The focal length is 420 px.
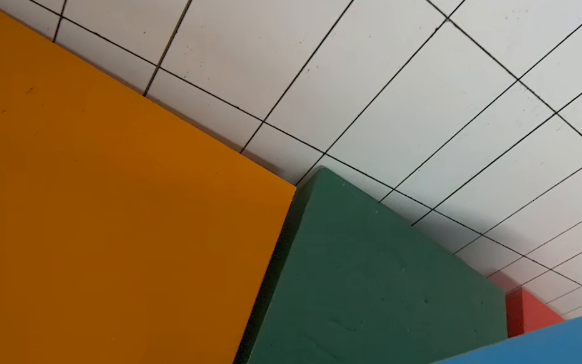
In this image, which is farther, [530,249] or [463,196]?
[530,249]

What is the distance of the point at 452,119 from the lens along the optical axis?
338 millimetres

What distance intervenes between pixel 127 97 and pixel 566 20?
31.7 cm

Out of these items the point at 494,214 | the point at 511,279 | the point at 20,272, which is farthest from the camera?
the point at 511,279

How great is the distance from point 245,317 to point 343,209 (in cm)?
13.1

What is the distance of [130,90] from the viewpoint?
0.345 m

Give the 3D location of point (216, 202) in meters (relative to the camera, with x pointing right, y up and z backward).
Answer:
(-0.048, -0.014, -0.334)

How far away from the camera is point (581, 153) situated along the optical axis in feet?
1.114

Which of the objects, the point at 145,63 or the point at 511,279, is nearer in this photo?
the point at 145,63

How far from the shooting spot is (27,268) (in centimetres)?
26.1

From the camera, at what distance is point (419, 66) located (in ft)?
1.010

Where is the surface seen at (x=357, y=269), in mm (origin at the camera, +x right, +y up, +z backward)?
(60, -71, -368)

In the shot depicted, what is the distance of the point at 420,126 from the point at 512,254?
0.784 feet

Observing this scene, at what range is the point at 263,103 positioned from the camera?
36.2 centimetres

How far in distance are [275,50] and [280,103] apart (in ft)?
0.156

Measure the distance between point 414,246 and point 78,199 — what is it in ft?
0.907

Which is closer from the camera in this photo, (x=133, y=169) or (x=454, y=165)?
(x=133, y=169)

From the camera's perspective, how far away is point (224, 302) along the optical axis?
0.988 ft

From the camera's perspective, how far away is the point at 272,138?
0.389 metres

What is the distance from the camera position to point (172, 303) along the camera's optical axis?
0.932 ft

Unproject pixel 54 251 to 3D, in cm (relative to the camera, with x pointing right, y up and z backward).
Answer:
(-11.7, -3.4, -27.0)

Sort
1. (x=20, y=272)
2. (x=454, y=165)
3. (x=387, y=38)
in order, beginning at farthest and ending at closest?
1. (x=454, y=165)
2. (x=387, y=38)
3. (x=20, y=272)

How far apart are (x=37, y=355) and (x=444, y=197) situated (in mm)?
323
